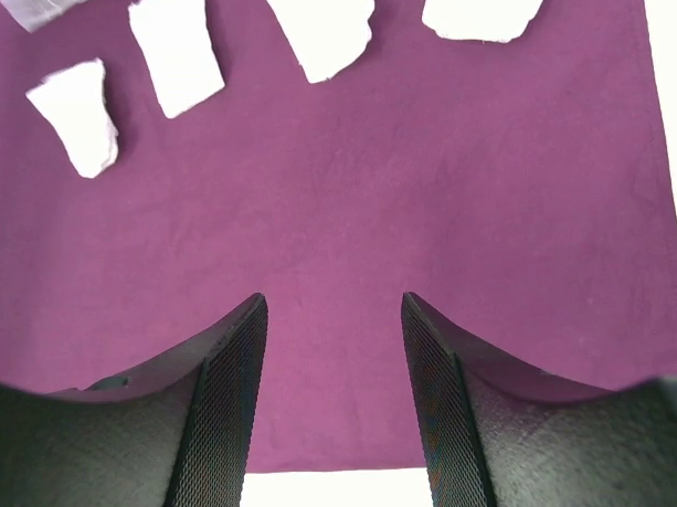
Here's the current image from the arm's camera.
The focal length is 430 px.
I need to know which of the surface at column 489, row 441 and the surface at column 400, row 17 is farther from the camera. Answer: the surface at column 400, row 17
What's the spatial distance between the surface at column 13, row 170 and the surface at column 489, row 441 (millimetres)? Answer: 398 mm
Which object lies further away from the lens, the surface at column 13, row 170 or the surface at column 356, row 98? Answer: the surface at column 13, row 170
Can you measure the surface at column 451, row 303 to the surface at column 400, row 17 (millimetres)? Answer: 170 mm
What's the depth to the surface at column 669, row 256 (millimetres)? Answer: 222 mm
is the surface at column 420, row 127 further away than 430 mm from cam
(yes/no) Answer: no
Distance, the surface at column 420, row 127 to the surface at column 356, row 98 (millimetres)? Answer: 43 mm
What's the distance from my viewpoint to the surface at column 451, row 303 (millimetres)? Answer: 255 mm
